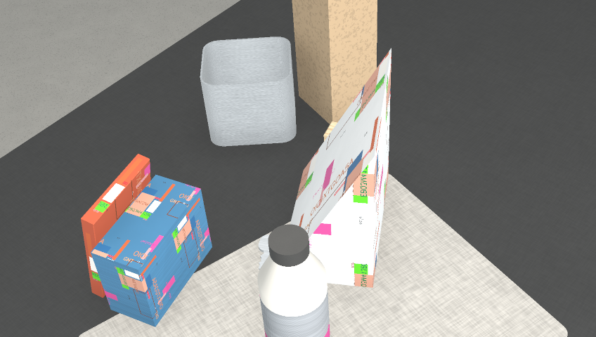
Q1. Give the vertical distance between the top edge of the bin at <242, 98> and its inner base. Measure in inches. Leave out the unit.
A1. 3.2

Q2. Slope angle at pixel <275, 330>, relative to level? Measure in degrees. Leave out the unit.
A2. 90

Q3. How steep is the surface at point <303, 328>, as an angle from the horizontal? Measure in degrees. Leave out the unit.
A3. 90

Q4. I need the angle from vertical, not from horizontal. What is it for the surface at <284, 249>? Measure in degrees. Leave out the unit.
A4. 90

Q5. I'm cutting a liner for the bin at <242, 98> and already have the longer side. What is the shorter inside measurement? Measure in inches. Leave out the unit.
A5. 3.0

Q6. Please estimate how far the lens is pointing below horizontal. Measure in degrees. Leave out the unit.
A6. 44

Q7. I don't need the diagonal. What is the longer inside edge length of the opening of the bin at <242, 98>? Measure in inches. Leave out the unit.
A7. 3.6

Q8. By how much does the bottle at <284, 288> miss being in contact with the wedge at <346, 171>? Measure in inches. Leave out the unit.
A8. 1.9

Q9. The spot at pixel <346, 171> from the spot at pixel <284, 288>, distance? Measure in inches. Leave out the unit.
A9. 5.1

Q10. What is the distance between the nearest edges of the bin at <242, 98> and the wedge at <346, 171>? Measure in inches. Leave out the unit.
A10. 1.9

